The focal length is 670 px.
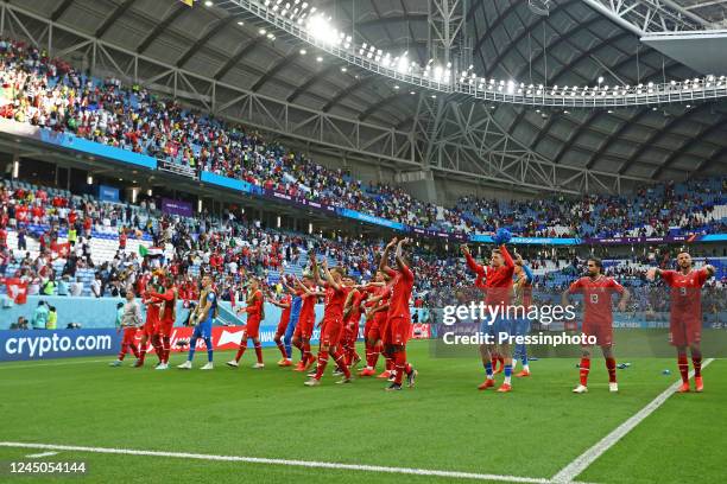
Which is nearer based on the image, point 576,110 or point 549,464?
point 549,464

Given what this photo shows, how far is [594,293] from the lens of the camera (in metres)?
11.9

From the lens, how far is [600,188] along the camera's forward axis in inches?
2891

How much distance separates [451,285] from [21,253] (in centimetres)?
3667

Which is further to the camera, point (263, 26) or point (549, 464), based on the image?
point (263, 26)

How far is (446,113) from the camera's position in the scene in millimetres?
57844

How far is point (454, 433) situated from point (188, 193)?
38.7m

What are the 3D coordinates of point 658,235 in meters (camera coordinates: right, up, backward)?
(28.96, 0.64, -65.44)

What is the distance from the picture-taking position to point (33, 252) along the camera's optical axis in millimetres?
26578

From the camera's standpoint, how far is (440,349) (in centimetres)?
2498

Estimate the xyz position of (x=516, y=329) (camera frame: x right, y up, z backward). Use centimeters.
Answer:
(314, -179, -1371)

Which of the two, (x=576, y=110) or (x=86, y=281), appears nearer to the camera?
(x=86, y=281)

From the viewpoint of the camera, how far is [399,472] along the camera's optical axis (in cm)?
562

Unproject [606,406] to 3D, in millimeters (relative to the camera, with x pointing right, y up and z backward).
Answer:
(3622, -2453, -9945)

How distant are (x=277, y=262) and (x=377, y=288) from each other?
84.9ft

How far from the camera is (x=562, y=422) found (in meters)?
8.30

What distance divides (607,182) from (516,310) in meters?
64.9

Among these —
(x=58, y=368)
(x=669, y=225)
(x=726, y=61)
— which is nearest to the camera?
(x=58, y=368)

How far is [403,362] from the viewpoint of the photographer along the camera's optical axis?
1209 centimetres

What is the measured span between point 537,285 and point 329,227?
19725 millimetres

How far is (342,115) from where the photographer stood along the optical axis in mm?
55719

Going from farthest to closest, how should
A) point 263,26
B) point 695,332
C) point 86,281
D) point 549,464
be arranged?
point 263,26 → point 86,281 → point 695,332 → point 549,464

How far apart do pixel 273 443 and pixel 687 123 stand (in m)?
64.9
